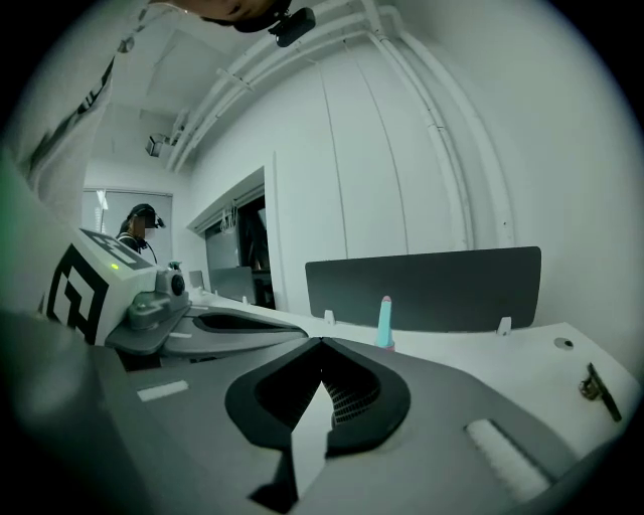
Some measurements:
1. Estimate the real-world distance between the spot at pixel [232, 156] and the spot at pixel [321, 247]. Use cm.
approximately 158.5 centimetres
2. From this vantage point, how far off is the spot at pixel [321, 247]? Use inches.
approximately 35.2 inches
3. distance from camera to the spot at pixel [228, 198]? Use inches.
approximately 61.5 inches
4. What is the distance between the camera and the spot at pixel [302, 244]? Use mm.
approximately 961 millimetres
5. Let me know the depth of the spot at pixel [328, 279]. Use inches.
approximately 22.6 inches
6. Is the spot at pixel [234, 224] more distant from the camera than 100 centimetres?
yes
